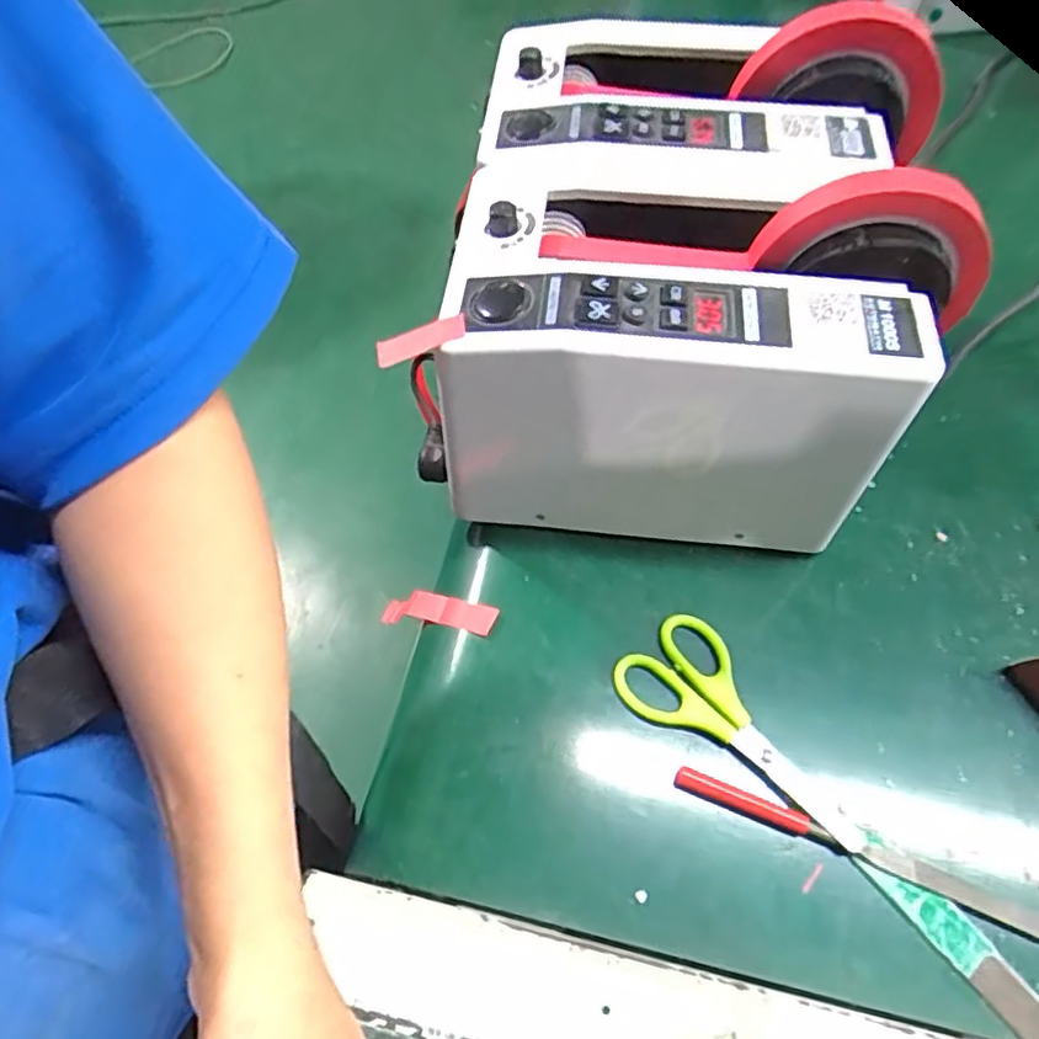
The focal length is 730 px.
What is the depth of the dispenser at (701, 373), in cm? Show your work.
Endpoints: (375, 361), (941, 354)
Real size ≈ 29.5 cm
Apparent size = √((941 - 375)² + (361 - 354)²) = 566 px
Depth = focal length × real size / apparent size = 730 × 29.5 / 566 = 38.0 cm
